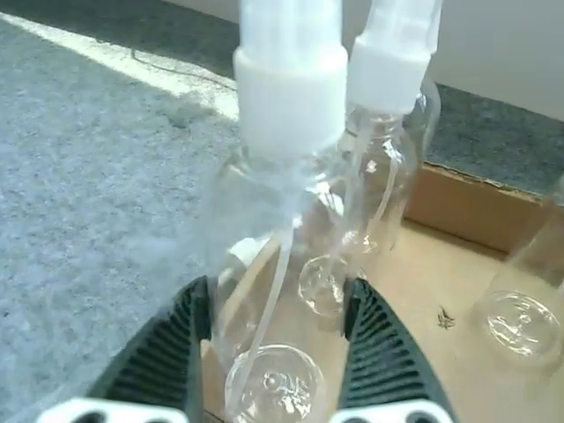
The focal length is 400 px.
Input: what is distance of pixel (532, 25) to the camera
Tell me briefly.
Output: The depth of pixel (532, 25) is 29.4 centimeters.
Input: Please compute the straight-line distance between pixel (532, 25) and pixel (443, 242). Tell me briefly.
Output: A straight line from pixel (532, 25) to pixel (443, 242) would be 19.6 centimeters long.
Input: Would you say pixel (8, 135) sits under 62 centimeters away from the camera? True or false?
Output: true
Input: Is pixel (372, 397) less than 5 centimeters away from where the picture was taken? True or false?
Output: false
